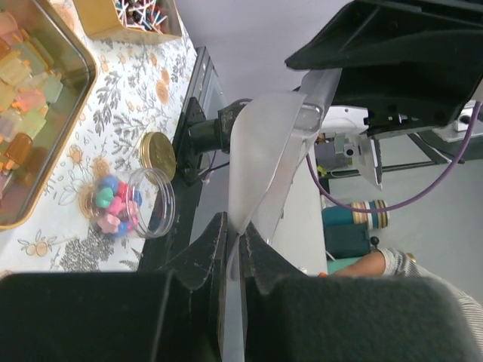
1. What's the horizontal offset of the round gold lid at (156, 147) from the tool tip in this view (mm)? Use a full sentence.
With respect to the gripper tips, the lateral displacement of the round gold lid at (156, 147) is 122 millimetres to the left.
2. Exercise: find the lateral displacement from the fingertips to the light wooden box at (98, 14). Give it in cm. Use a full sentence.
Lining my fingers up with the light wooden box at (98, 14) takes a sideways move of 16.0 centimetres to the left.
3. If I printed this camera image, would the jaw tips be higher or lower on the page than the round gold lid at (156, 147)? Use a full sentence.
The jaw tips are lower in the camera image.
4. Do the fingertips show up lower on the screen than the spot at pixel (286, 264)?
No.
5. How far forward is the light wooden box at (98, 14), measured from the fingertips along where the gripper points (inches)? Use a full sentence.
To be level with the light wooden box at (98, 14), the gripper must still advance 11.3 inches.
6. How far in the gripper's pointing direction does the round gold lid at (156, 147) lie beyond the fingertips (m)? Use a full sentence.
Looking down the gripper's axis, the fingertips are behind the round gold lid at (156, 147) by 0.252 metres.
